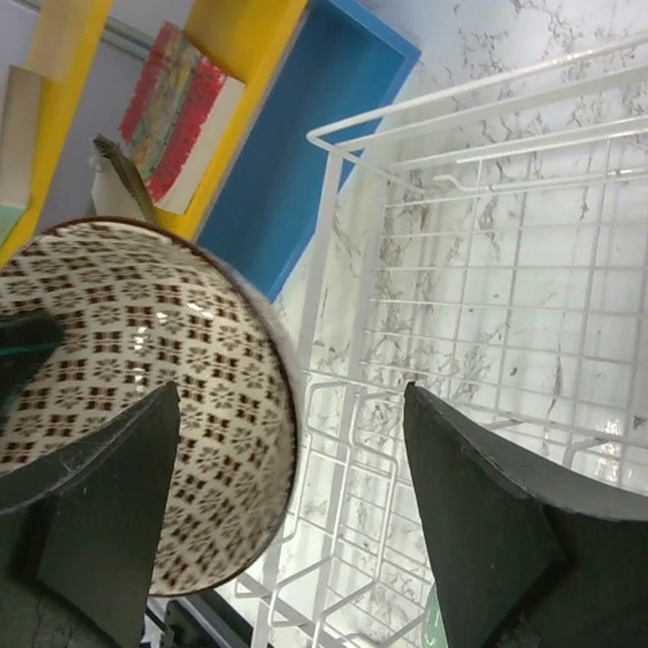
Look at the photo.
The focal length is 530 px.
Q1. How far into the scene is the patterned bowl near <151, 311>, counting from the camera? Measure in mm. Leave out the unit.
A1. 196

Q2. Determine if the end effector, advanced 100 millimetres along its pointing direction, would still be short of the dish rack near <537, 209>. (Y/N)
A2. Y.

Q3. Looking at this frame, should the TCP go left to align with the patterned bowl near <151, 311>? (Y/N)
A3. Y.

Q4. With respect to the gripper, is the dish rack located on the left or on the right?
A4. right

